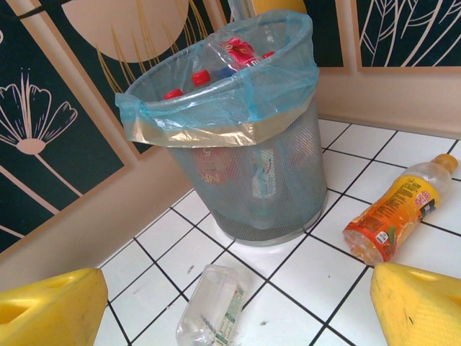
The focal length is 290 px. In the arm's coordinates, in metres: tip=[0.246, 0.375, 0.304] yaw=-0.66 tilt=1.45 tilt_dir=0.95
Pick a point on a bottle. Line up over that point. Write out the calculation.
Bottle: at (375, 234)
Going straight down, the gripper lands: below the picture
Offset right in the picture ~ 0.104 m
Offset up in the picture ~ 0.189 m
Picture right, in the arm's axes = (cos(yaw), sin(yaw)) = (cos(-0.66), sin(-0.66)) = (0.790, -0.613)
Picture up, in the arm's axes = (-sin(yaw), cos(yaw)) = (0.613, 0.790)
Move = offset right * picture right + offset up * picture up = 0.104 * (0.790, -0.613) + 0.189 * (0.613, 0.790) = (0.198, 0.086) m
New position = tip + move = (0.246, 0.375) + (0.198, 0.086) = (0.444, 0.461) m
Length of the move = sqrt(0.198**2 + 0.086**2) = 0.216 m
Lined up to begin with (within 0.02 m)? 0.216 >= 0.02, so no
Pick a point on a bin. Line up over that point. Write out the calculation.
Bin: at (242, 135)
Going straight down, the gripper lands: below the picture
Offset right in the picture ~ -0.008 m
Offset up in the picture ~ 0.216 m
Picture right, in the arm's axes = (cos(yaw), sin(yaw)) = (cos(-0.66), sin(-0.66)) = (0.790, -0.613)
Picture up, in the arm's axes = (-sin(yaw), cos(yaw)) = (0.613, 0.790)
Move = offset right * picture right + offset up * picture up = -0.008 * (0.790, -0.613) + 0.216 * (0.613, 0.790) = (0.126, 0.176) m
New position = tip + move = (0.246, 0.375) + (0.126, 0.176) = (0.372, 0.551) m
Length of the move = sqrt(0.126**2 + 0.176**2) = 0.216 m
Lined up to begin with (within 0.02 m)? 0.216 >= 0.02, so no
